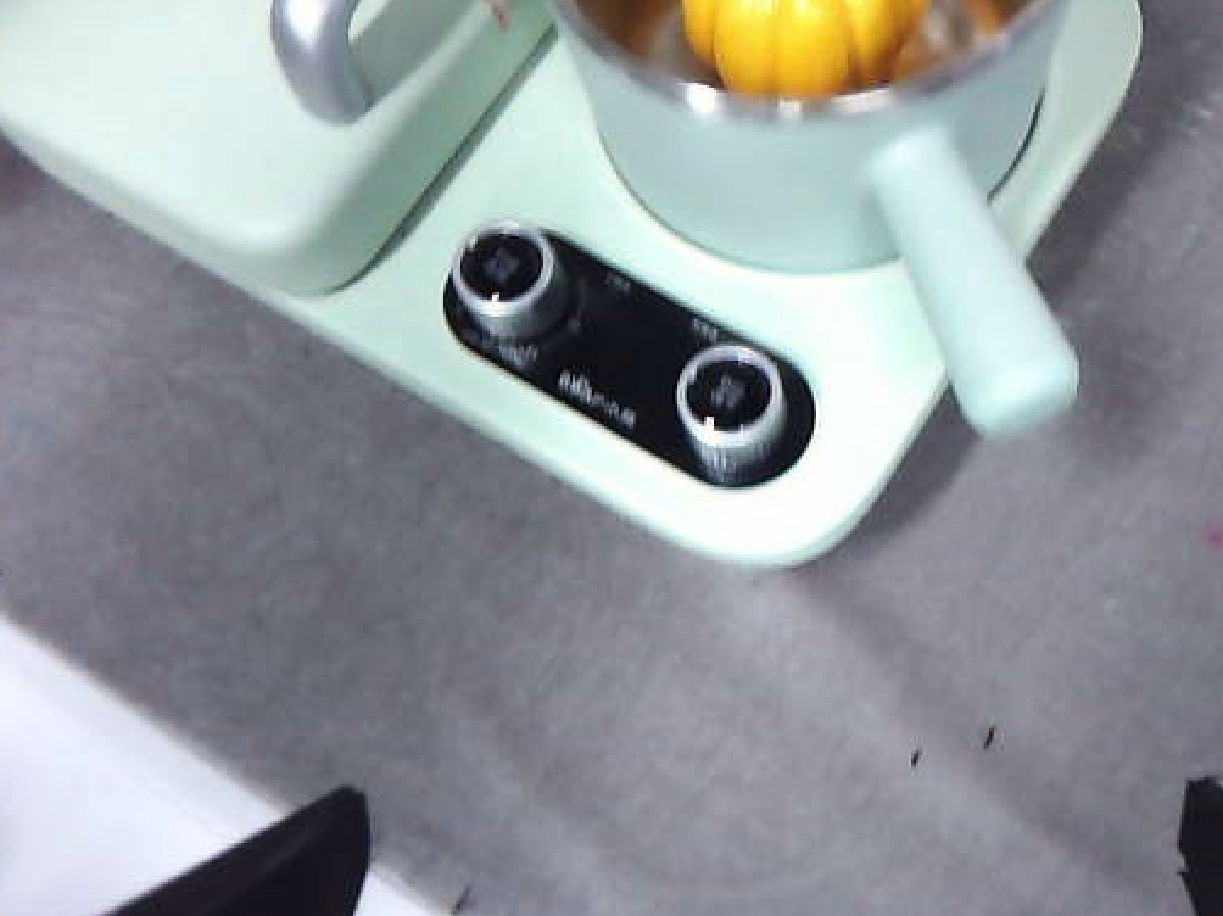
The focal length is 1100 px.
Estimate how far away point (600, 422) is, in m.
0.354
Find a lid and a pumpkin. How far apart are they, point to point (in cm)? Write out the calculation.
Lid: pixel (144, 86), depth ≈ 35.5 cm
Pumpkin: pixel (778, 35), depth ≈ 32.1 cm
Offset in the image plane ≈ 20.4 cm
Depth offset = 35.5 - 32.1 = 3.4 cm
Distance = √(offset in the image plane² + depth offset²) = √(20.4² + 3.4²) = 20.7 cm
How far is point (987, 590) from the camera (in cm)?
39.0
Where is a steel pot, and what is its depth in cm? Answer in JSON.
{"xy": [853, 181], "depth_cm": 30.9}
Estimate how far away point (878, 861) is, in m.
0.367
